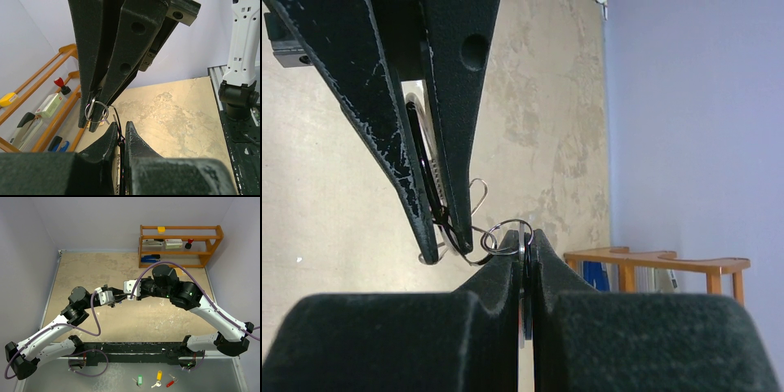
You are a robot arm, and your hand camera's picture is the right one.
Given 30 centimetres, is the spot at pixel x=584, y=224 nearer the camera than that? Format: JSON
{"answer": false}
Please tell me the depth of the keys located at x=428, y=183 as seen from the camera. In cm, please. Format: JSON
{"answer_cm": 11.3}
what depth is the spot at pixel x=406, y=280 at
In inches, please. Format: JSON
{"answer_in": 18.2}
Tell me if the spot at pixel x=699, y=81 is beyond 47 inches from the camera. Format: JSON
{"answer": false}
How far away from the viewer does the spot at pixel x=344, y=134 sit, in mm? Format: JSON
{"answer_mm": 423}
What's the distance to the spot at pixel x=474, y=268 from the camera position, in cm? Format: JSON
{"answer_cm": 53.2}
